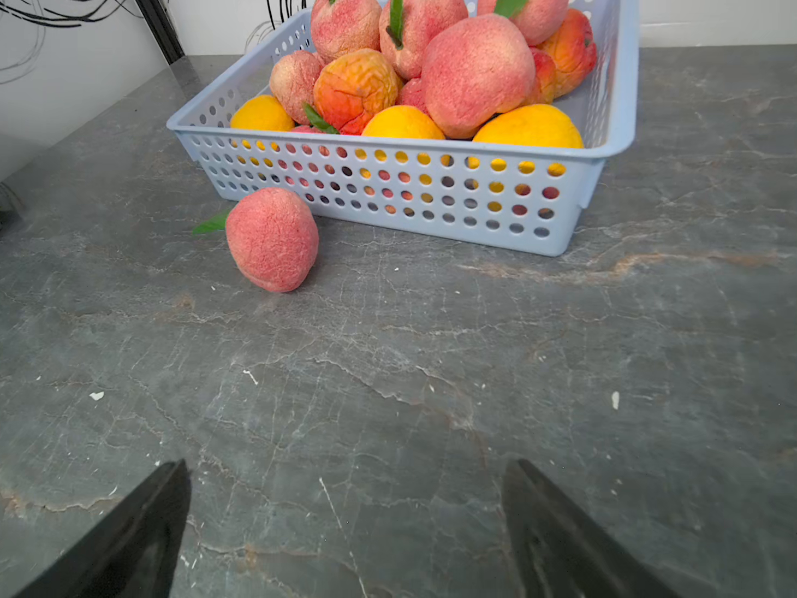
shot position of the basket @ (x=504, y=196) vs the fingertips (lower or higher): higher
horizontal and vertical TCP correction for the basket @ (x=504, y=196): right 4 inches / up 1 inch
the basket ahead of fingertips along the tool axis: 6 inches
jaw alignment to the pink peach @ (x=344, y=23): left 0 inches / up 5 inches
